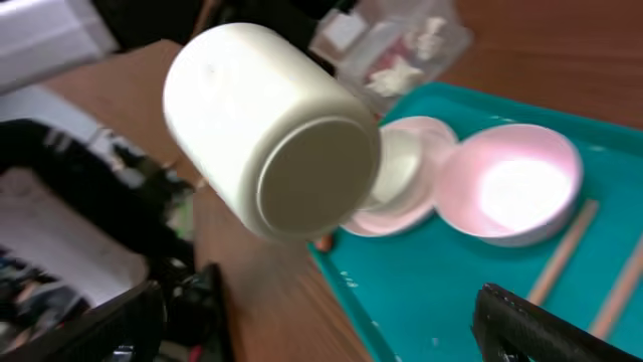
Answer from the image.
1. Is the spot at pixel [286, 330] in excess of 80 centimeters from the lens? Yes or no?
no
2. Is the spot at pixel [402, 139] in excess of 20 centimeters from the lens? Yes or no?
yes
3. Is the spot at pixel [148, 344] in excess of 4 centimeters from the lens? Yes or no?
yes
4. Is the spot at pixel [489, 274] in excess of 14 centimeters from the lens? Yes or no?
yes
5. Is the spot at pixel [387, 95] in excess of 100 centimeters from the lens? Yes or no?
no
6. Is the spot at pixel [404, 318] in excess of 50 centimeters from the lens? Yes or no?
no
